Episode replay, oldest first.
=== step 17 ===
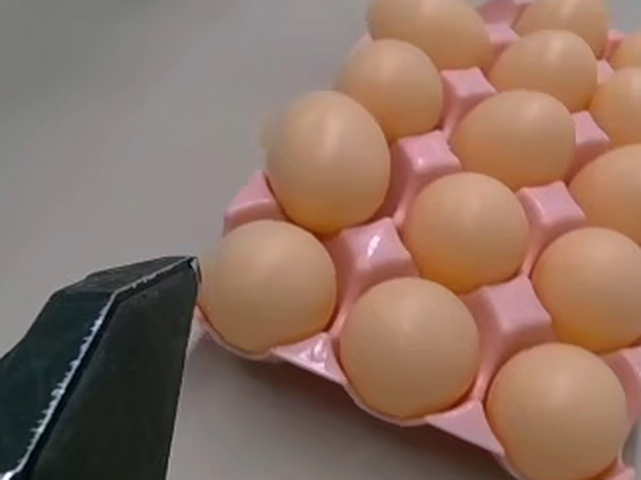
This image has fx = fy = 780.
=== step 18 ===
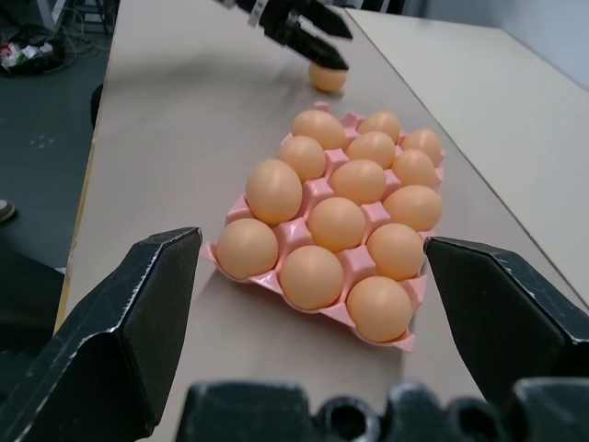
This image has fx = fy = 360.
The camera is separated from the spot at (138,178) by 11.7 inches.
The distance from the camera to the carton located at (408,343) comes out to 8.4 inches.
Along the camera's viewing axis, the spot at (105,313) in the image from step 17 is 3.0 inches out.
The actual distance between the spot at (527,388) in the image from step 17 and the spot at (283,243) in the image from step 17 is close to 3.1 inches.
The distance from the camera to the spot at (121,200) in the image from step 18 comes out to 11.0 inches.
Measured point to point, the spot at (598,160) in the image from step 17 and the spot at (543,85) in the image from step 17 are 1.7 inches apart.
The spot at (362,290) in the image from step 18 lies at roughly 8.5 inches from the camera.
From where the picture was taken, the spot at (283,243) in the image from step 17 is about 8.8 inches away.
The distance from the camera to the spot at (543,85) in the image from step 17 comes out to 11.6 inches.
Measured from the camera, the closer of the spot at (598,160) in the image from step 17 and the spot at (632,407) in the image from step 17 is the spot at (632,407) in the image from step 17.
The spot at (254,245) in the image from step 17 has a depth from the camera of 8.8 inches.
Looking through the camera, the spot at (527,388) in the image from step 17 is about 8.1 inches away.
